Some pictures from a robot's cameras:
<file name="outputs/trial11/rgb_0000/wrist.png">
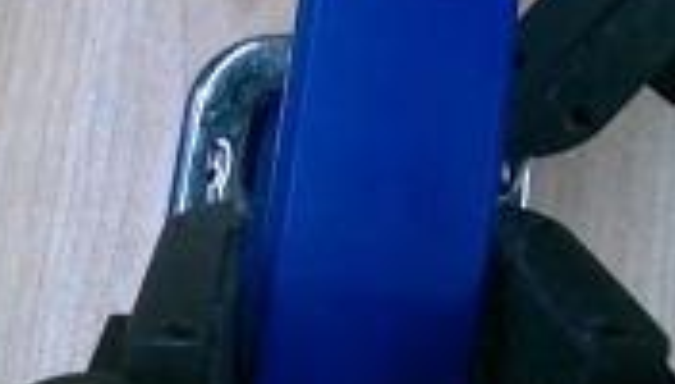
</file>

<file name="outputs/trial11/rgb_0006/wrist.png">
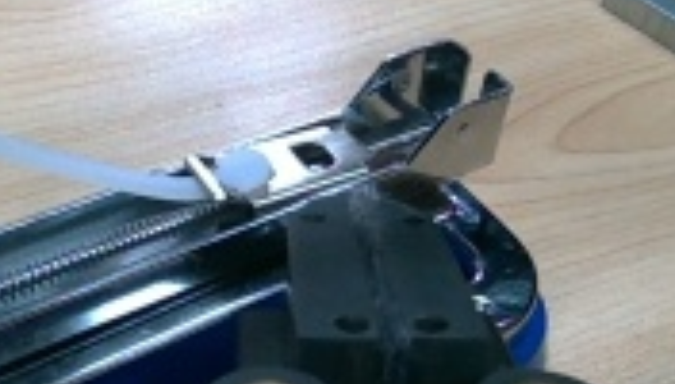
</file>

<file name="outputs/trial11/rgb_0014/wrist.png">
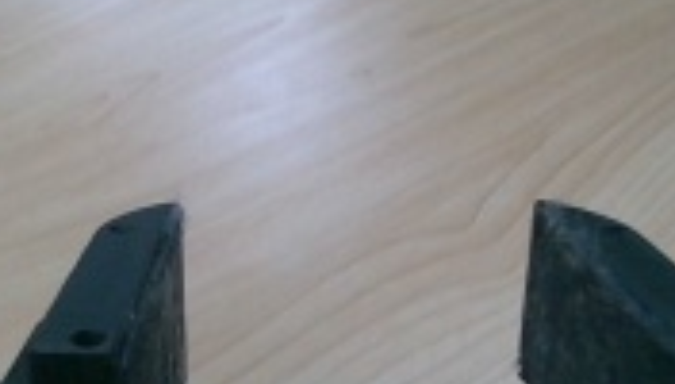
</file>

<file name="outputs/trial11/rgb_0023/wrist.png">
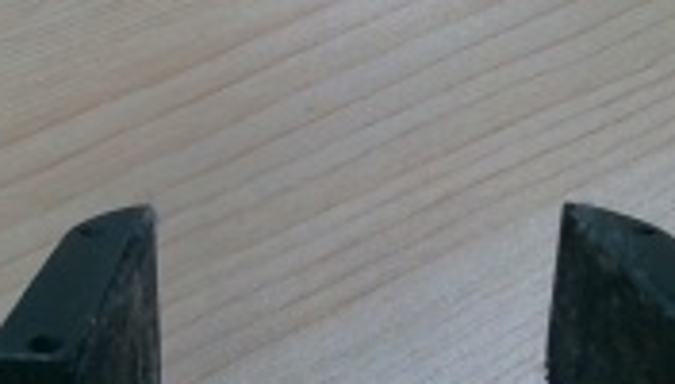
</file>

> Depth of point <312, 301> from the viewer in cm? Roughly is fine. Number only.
17
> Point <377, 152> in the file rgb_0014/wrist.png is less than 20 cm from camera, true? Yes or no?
No.
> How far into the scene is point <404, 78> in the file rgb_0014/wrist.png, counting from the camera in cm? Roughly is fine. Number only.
37
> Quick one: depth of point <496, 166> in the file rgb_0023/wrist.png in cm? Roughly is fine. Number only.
18
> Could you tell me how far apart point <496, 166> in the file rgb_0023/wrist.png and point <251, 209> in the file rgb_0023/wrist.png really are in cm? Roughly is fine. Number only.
5
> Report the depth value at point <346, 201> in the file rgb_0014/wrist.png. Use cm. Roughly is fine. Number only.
31
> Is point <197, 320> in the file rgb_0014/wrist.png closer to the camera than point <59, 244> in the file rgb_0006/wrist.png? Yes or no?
No.
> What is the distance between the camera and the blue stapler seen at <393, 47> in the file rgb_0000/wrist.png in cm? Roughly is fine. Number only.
8
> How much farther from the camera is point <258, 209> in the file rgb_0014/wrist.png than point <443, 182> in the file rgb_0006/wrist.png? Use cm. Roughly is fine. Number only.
20
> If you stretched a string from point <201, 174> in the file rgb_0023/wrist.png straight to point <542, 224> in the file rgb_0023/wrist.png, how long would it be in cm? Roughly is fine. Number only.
7
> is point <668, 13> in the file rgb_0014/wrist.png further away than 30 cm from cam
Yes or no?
Yes.
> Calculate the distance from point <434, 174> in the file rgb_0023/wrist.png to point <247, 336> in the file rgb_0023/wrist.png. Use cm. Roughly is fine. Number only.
5
